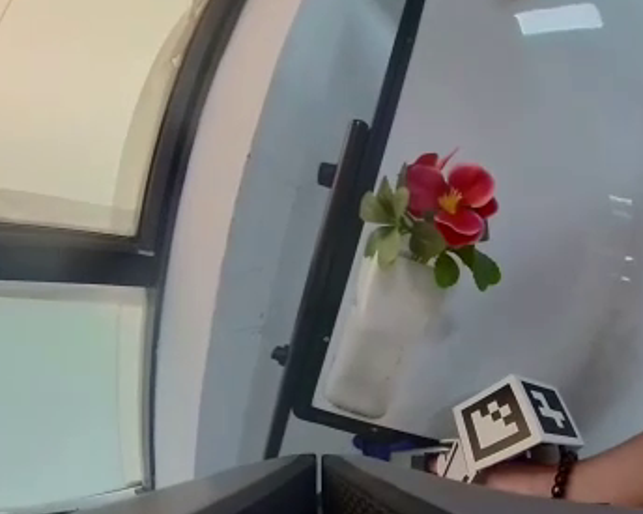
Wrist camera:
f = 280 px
1. depth of the white holder at pixel 385,333
[centimeters] No need to be exact. Number only.
22
2. What's the distance to the surface at 109,245 from the camera position? [centimeters] No need to be exact. Number only.
53
3. Tell me by how much the surface at 307,223 is farther from the camera than the surface at 318,324. [centimeters] No need to be exact. Number only.
22
4. Find which of the surface at 281,440 and the surface at 372,208 lies farther from the camera.
surface at 281,440
5. Estimate the true distance between the surface at 307,223 and the white holder at pixel 385,333. [centimeters] No need to be exact. Number only.
31
6. Tell me if the surface at 212,141 is farther away than the surface at 333,176.
yep
7. How far is the surface at 333,176 located from the surface at 281,440? [centimeters] No need to be exact. Number only.
31
